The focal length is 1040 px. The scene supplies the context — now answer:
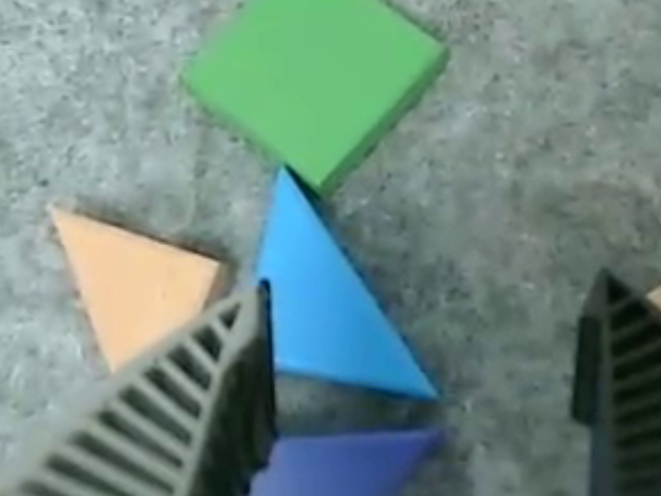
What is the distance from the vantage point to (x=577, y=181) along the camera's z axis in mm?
180

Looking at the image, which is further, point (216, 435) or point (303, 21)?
point (303, 21)

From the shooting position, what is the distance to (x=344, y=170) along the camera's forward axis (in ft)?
0.594

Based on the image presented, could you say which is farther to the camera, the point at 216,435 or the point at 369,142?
the point at 369,142

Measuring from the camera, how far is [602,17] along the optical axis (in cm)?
18.6

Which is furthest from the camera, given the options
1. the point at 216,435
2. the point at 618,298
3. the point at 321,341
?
the point at 321,341

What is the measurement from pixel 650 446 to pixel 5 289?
0.123 meters

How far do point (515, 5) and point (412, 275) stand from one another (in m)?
0.054

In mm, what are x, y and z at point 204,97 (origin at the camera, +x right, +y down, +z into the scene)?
(-22, -27, 184)

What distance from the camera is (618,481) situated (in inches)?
3.86

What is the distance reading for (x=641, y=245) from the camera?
17.6 centimetres

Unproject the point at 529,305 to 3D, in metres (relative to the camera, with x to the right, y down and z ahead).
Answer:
(0.034, 0.010, 0.176)

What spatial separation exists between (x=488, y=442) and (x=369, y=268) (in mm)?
35

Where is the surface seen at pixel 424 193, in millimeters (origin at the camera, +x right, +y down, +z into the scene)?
(17, -10, 183)

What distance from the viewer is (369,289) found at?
17.9 cm

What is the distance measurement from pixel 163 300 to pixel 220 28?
0.055 m

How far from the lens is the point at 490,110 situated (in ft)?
0.606

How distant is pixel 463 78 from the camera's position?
187mm

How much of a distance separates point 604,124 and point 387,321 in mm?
52

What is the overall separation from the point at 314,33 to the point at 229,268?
44 mm

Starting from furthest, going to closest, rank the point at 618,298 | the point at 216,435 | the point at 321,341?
the point at 321,341, the point at 618,298, the point at 216,435

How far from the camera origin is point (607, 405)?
0.109 metres
